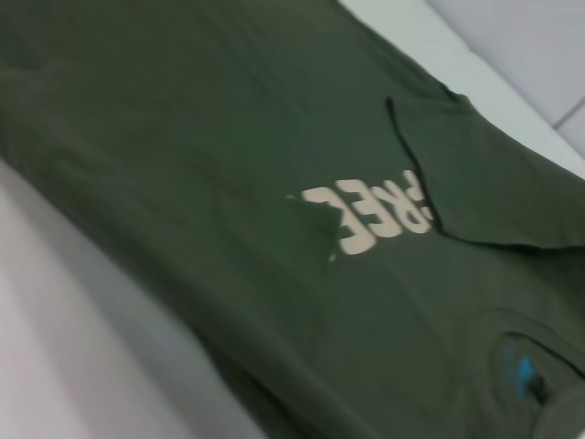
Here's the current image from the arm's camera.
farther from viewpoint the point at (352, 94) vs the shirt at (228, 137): The point at (352, 94).
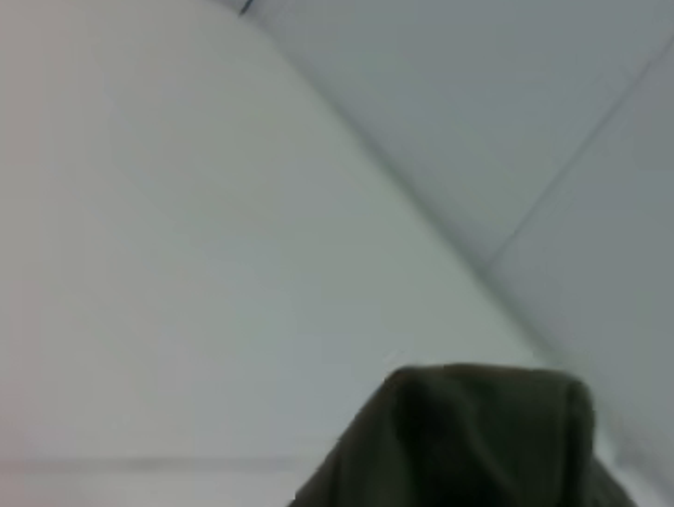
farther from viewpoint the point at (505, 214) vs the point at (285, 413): The point at (505, 214).
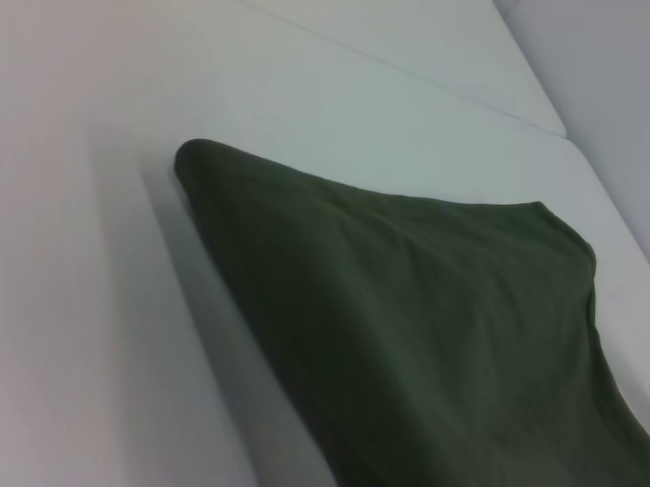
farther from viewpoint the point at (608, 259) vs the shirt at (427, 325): The point at (608, 259).
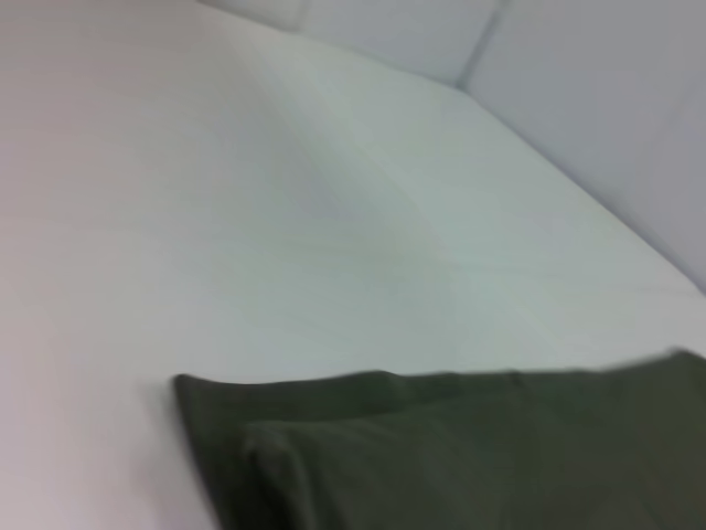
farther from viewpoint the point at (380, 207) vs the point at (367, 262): The point at (380, 207).
